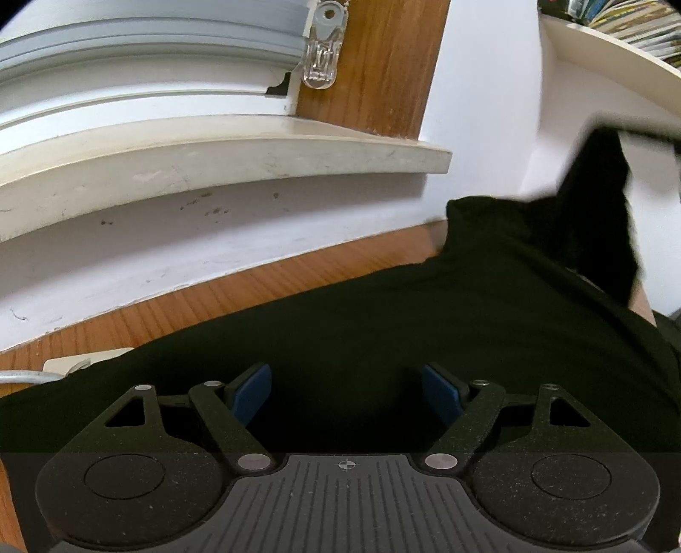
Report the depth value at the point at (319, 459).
~6.1 centimetres
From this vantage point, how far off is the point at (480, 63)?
~33.2 centimetres
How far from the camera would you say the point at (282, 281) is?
~24.5 centimetres
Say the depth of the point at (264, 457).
~6.0 centimetres
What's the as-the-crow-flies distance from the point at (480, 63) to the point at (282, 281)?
~39.3 centimetres
